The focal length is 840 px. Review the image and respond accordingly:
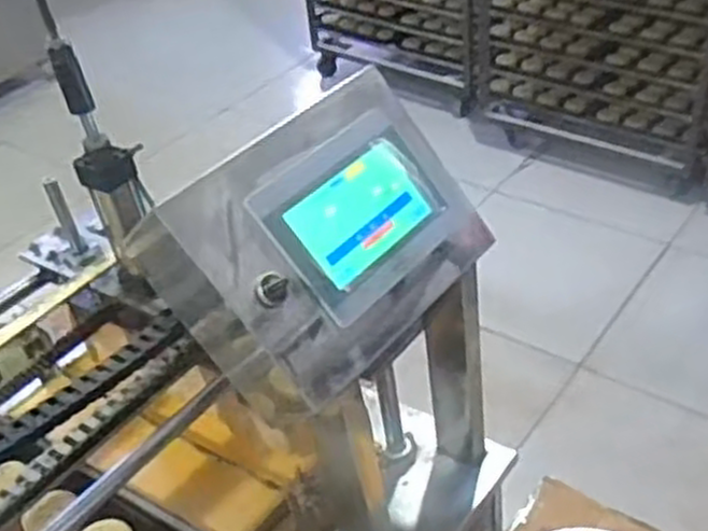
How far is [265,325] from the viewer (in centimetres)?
75.8

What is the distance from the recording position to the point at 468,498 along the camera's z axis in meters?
1.066

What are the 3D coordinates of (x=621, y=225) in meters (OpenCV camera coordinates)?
(0.875, -0.123, 2.722)

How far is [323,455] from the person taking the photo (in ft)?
2.931

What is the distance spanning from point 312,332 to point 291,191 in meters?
0.137

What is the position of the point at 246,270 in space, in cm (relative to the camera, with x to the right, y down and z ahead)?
(-9.3, 0.8, 76.1)

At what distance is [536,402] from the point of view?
208.0cm

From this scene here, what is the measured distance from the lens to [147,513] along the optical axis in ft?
3.313

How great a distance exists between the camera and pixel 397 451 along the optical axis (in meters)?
1.093

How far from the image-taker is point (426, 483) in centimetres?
107.8

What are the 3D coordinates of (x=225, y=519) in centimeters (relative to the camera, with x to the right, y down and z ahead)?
(-15.7, 31.3, 100.9)

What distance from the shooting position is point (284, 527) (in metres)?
0.991

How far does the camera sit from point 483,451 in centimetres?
108.1
